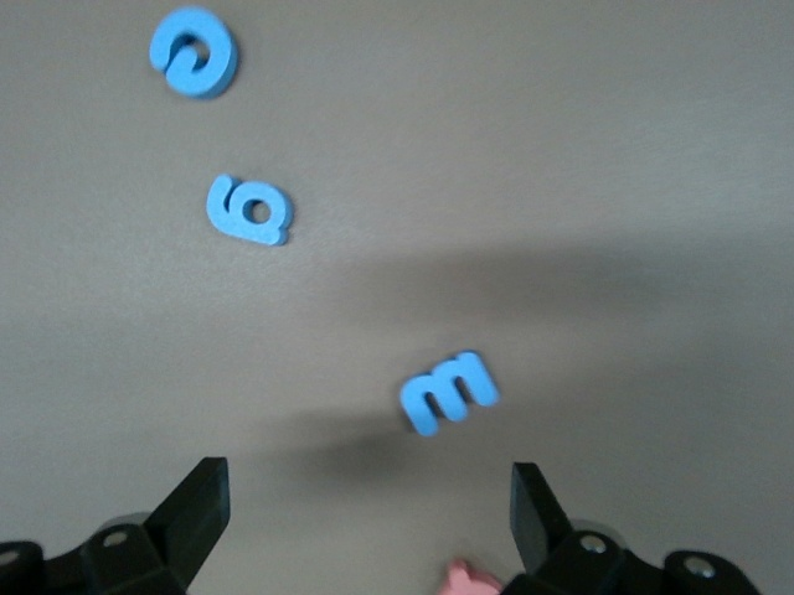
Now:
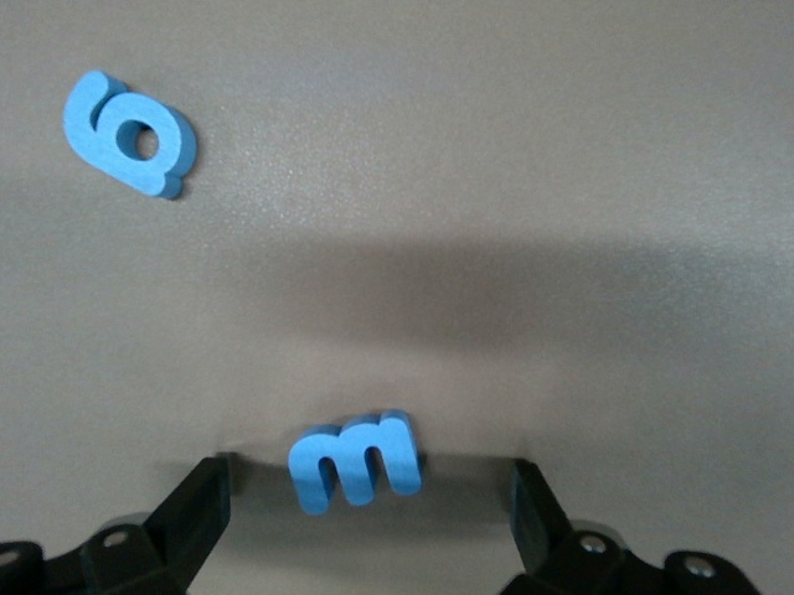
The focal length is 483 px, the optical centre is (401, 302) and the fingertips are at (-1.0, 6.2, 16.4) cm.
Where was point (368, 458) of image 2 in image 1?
[456, 385]
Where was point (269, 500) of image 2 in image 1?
[391, 435]
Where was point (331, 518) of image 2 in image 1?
[439, 438]
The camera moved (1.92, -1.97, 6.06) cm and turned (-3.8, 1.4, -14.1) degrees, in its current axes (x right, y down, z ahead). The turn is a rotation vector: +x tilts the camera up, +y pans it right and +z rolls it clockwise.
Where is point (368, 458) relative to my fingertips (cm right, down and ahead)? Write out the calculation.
Match in image 1: (456, 385)
Lens distortion: small
Without the rotation = (456, 385) rotated by (3.8, -1.4, 14.1) degrees = (426, 362)
Disparity in y = 362 - 458 = -96 px
Pixels from centre = 362 - 302 = 60 px
Depth = (focal length × move down - pixels from centre × move ahead) / disparity = (483 × (-1.97) - 60 × 6.06) / (-96) = (-951.51 - 363.6) / (-96) = -1315.11 / (-96) = 13.7 cm
Right of the camera = (x - centre x) × depth / focal length = (368 - 401) × 13.7 / 483 = -0.9 cm
Down from the camera = (y - centre y) × depth / focal length = (458 - 302) × 13.7 / 483 = 4.4 cm
Offset = (right, down, depth) - fingertips = (-0.9, 4.4, 13.7) - (-1.0, 6.2, 16.4) = (0.1, -1.8, -2.7) cm
Between the fingers? no
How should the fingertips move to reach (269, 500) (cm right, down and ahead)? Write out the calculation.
Match in image 1: (391, 435)
Lens distortion: small
Without the rotation = (391, 435) rotated by (3.8, -1.4, 14.1) degrees = (352, 394)
Disparity in y = 394 - 500 = -106 px
Pixels from centre = 394 - 302 = 92 px
Depth = (focal length × move down - pixels from centre × move ahead) / disparity = (483 × (-1.97) - 92 × 6.06) / (-106) = (-951.51 - 557.52) / (-106) = -1509.03 / (-106) = 14.2 cm
Right of the camera = (x - centre x) × depth / focal length = (269 - 401) × 14.2 / 483 = -3.9 cm
Down from the camera = (y - centre y) × depth / focal length = (500 - 302) × 14.2 / 483 = 5.8 cm
Offset = (right, down, depth) - fingertips = (-3.9, 5.8, 14.2) - (-1.0, 6.2, 16.4) = (-2.9, -0.4, -2.2) cm
Between the fingers? maybe
